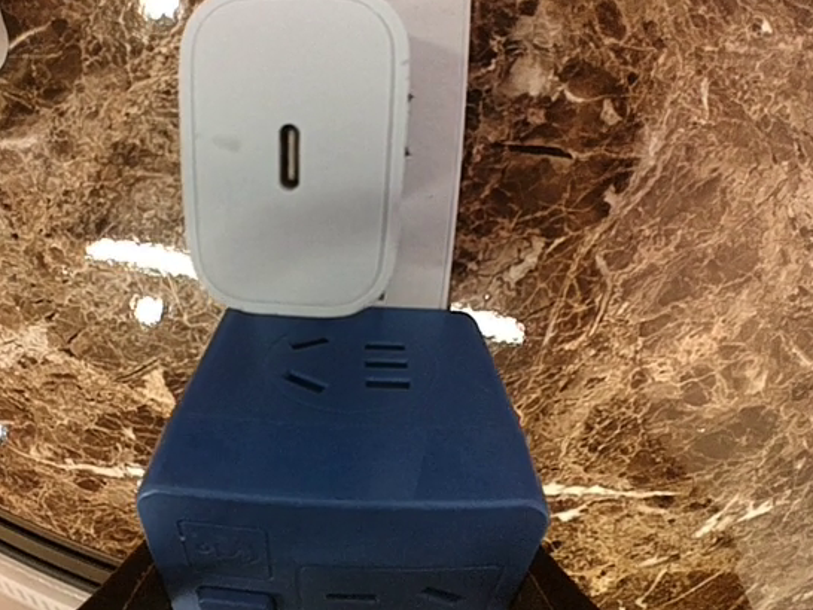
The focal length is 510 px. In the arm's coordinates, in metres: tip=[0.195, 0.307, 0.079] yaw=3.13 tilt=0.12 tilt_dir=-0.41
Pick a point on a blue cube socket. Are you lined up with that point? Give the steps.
Blue cube socket: pixel (340, 490)
Going straight down, the gripper lands at: (339, 545)
Gap right in the picture ≈ 0.003 m
Gap up in the picture ≈ 0.035 m
Picture right, in the arm's axes = (cos(yaw), sin(yaw)) = (cos(3.13), sin(3.13)) = (-1.000, 0.012)
Picture up, in the arm's axes = (-sin(yaw), cos(yaw)) = (-0.012, -1.000)
Move = gap right × picture right + gap up × picture up = 0.003 × (-1.000, 0.012) + 0.035 × (-0.012, -1.000) = (-0.003, -0.035) m
New position = tip + move = (0.195, 0.307) + (-0.003, -0.035) = (0.192, 0.272) m
Length of the move = √((-0.003)² + (-0.035)²) = 0.035 m
Lined up (within 0.02 m)? 0.035 ≥ 0.02, so no
